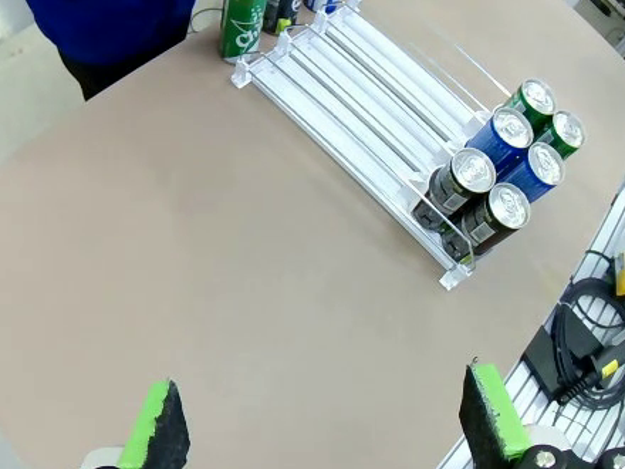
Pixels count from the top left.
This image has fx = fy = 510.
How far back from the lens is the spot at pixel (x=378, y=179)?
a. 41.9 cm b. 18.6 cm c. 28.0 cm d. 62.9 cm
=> d.
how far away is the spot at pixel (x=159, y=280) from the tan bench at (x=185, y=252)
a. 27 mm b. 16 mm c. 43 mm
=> c.
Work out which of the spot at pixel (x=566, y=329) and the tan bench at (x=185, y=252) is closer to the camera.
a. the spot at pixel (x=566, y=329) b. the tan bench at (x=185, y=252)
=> b.
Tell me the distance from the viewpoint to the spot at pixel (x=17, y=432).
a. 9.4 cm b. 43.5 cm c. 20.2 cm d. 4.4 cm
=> b.
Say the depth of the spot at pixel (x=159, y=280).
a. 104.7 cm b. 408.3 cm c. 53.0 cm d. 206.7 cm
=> c.
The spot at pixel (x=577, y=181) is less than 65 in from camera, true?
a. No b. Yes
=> b.
